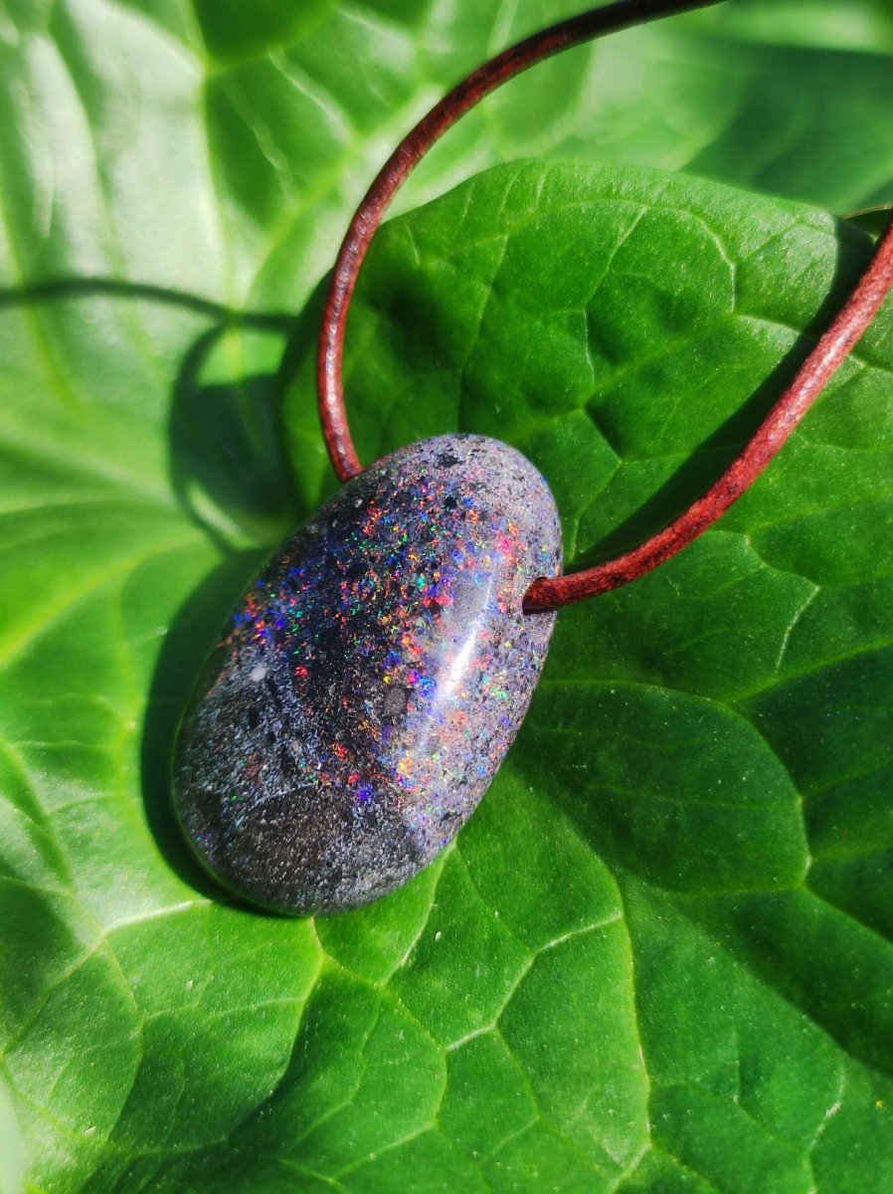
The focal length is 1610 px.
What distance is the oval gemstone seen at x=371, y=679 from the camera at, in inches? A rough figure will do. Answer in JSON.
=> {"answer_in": 4}
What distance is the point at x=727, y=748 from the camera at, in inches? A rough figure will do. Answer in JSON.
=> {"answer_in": 4}
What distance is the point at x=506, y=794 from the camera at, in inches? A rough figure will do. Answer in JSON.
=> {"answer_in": 4}
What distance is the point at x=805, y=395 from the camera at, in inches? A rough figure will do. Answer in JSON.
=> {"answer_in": 4}
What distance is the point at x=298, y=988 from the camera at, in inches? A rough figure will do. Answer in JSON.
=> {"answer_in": 4}
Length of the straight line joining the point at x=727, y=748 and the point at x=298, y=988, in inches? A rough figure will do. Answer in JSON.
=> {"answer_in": 1}
